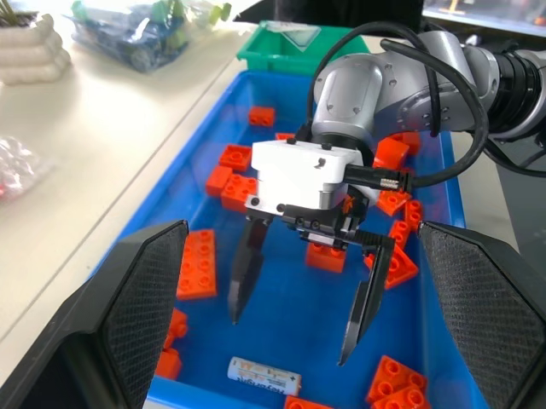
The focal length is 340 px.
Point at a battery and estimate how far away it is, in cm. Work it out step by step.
Position in the image: (264, 375)
Opposite edges: (229, 367), (300, 386)
Apparent size = √((300 − 229)² + (386 − 367)²) = 73 px
True size ≈ 4.9 cm
Depth = focal length × true size / apparent size = 340 × 4.9 / 73 = 22.8 cm
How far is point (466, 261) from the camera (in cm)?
7.8
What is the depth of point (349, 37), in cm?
24.3
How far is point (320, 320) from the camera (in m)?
0.246
